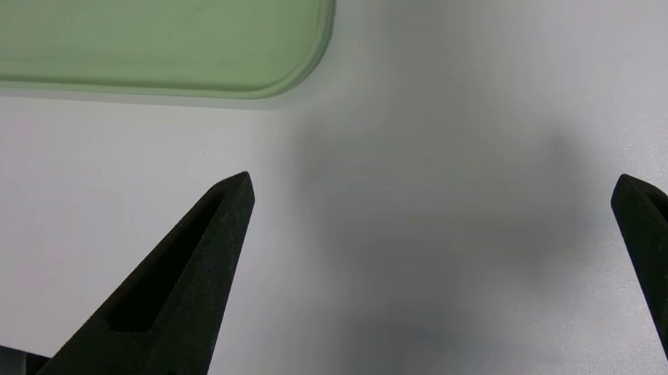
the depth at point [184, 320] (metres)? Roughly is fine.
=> Approximately 0.08 metres
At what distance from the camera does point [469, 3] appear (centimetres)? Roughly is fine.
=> Approximately 18 centimetres
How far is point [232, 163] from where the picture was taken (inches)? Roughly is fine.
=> Approximately 9 inches
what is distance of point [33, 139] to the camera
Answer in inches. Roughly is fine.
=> Approximately 11 inches
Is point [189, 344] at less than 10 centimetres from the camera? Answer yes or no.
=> Yes
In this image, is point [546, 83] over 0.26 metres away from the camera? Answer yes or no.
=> No
